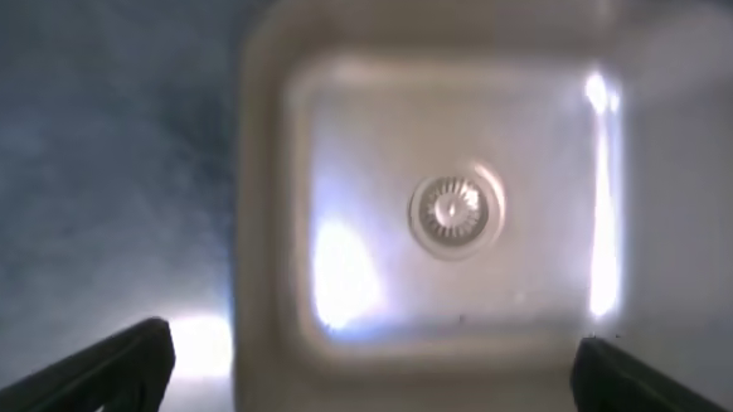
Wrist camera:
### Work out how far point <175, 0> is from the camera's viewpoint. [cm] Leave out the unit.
28.2

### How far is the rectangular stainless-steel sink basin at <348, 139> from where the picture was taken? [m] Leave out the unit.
0.306

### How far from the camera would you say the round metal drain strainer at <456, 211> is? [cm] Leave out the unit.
31.1

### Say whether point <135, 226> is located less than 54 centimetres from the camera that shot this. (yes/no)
Yes.

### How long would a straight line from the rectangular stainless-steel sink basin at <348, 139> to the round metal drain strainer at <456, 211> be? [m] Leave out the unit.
0.097

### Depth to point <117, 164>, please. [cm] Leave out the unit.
28.5

